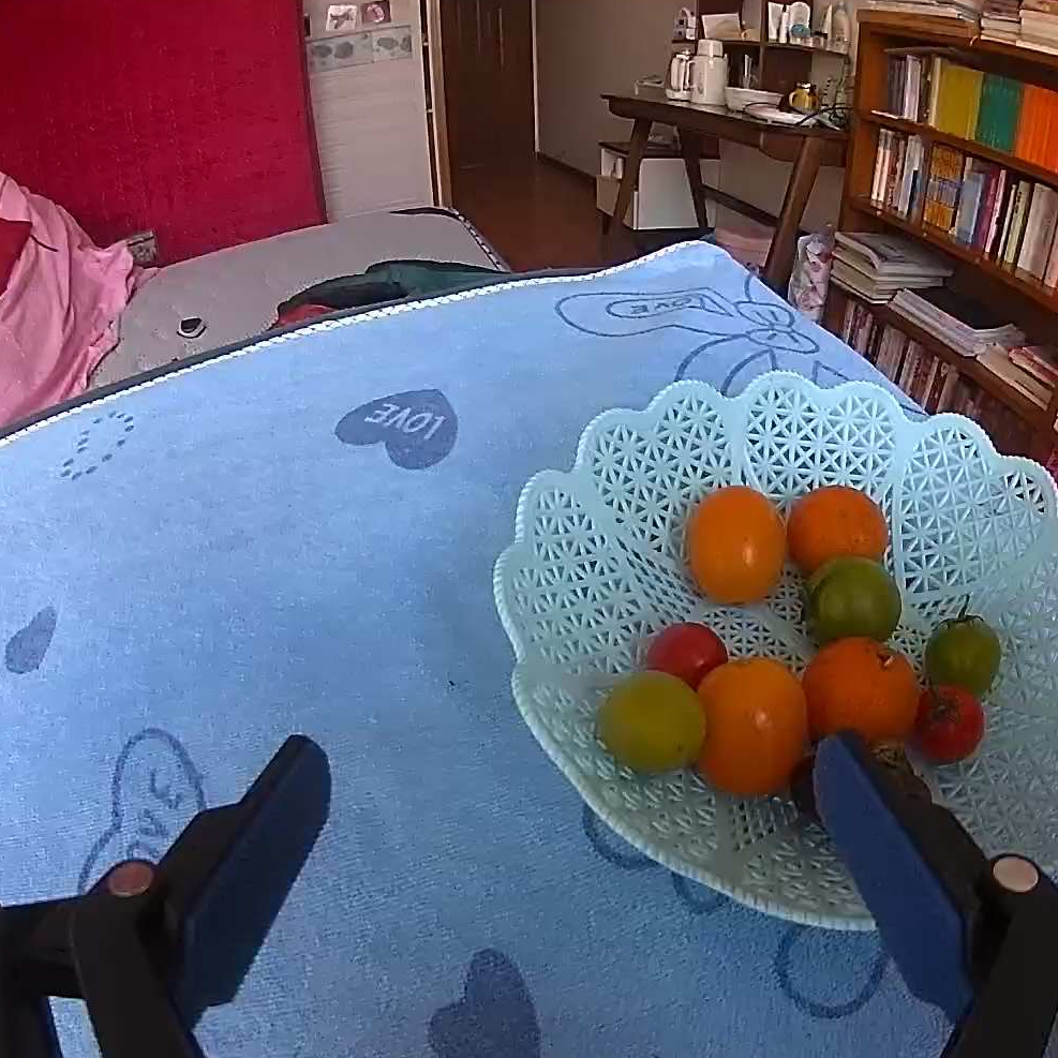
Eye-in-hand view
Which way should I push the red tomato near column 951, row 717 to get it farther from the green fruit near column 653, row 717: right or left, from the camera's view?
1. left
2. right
2.
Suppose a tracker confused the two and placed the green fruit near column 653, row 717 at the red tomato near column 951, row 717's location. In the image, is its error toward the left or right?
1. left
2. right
2.
